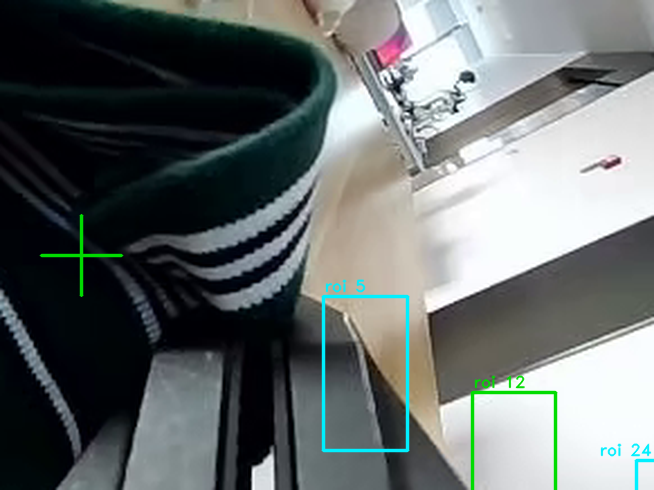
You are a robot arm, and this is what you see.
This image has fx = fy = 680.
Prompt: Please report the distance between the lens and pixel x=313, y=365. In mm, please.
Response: 67 millimeters

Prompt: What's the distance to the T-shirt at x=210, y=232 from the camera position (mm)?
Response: 69 millimeters

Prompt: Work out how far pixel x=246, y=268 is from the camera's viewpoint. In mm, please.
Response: 71 millimeters

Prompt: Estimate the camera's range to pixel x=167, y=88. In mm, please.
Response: 74 millimeters

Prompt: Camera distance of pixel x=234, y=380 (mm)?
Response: 66 millimeters

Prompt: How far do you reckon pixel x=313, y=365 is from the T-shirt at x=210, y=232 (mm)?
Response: 17 millimeters

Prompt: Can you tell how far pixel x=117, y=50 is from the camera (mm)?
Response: 72 millimeters

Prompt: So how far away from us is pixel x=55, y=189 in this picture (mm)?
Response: 82 millimeters

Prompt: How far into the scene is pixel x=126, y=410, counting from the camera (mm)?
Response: 64 millimeters

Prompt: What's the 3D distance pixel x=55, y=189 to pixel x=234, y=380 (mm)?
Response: 35 millimeters

